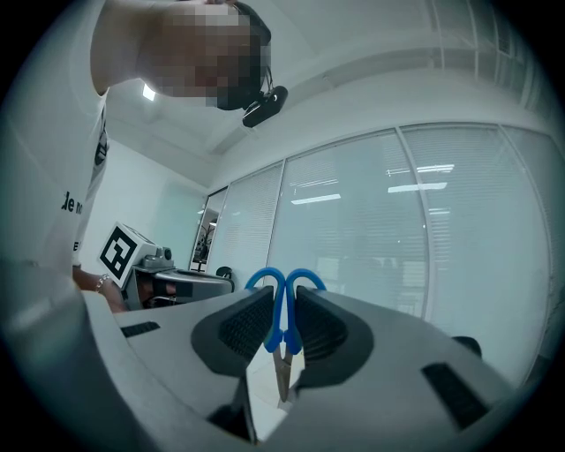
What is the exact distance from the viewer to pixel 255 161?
1659 mm

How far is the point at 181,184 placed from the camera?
210.4 centimetres

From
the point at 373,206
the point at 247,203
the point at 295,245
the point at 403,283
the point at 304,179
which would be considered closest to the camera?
the point at 403,283

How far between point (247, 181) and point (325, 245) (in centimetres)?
129.3

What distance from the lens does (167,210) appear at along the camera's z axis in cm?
190.6

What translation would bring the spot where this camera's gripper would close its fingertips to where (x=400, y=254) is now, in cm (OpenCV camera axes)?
(62.0, 11.1, 45.9)

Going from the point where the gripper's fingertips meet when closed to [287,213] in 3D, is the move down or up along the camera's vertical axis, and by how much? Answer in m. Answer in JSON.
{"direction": "up", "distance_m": 0.139}

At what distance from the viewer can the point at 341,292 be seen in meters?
0.698

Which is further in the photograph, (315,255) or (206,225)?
(206,225)

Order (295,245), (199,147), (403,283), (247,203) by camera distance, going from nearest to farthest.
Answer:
1. (403,283)
2. (295,245)
3. (247,203)
4. (199,147)

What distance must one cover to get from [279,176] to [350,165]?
26.87 inches

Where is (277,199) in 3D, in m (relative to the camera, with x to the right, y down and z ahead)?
(-0.055, -0.216, 1.209)

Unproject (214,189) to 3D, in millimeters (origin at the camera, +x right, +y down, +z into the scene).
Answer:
(-1289, -635, 2285)

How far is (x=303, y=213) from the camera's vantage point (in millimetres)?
1017

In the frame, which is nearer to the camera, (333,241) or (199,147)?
(333,241)

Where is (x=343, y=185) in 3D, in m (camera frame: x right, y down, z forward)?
(0.424, -0.266, 0.881)

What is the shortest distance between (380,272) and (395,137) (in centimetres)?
94.2

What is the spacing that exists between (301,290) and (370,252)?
75.2 centimetres

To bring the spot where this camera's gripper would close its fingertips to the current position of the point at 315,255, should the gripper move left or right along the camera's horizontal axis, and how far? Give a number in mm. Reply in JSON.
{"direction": "right", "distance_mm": 218}

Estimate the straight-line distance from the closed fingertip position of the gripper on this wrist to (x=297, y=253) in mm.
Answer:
861

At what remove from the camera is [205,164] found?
8.233 feet

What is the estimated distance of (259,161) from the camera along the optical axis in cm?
160.8

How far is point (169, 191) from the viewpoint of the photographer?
1.935 meters

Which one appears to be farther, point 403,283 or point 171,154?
point 171,154

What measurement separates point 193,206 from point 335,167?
2493 millimetres

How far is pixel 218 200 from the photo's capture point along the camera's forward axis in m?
2.166

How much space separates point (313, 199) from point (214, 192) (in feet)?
6.782
